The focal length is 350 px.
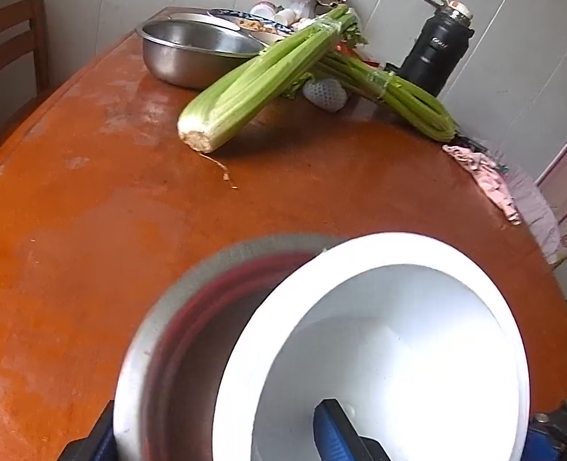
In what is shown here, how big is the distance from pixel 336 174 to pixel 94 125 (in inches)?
9.71

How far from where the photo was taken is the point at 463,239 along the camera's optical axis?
411 mm

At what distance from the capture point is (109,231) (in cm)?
21.4

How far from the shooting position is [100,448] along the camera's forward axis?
0.071 metres

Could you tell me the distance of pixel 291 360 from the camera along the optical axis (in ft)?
0.368

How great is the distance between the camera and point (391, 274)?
0.330 feet

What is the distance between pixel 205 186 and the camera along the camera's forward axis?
0.279 meters

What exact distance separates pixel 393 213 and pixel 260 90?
18.2cm

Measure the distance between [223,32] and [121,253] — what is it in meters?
0.389

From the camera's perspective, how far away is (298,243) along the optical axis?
12.5cm

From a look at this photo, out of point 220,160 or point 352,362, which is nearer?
point 352,362

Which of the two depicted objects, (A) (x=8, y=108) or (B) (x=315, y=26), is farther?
(A) (x=8, y=108)

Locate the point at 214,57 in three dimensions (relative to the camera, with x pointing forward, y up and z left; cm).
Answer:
(36.0, 19.8, 6.7)

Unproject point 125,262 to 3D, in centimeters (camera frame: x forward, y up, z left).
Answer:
(20.2, -1.7, 9.6)

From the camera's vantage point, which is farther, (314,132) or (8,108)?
(8,108)

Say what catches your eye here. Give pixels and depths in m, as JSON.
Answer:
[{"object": "round orange-brown worktop", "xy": [46, 235], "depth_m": 0.193}, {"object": "pink cloth", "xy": [489, 177], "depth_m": 0.595}, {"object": "steel bowl", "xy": [161, 361], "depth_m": 0.094}, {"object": "black flask", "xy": [437, 56], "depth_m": 0.625}]

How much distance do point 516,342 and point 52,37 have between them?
127.9cm

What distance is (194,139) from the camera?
294 millimetres
